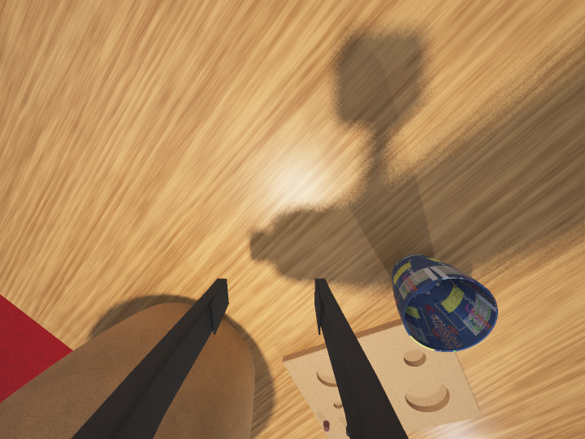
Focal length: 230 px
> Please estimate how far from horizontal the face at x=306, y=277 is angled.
0°
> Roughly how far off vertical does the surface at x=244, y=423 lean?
5°
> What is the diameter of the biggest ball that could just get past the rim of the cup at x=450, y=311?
2.3in
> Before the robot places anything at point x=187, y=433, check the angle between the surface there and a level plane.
89°
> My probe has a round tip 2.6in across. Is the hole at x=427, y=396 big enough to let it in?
no
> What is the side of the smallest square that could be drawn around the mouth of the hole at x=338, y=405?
0.4in
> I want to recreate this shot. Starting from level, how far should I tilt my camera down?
74°
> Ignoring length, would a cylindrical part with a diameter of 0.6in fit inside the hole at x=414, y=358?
yes
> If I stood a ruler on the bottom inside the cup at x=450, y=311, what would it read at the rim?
2.2in
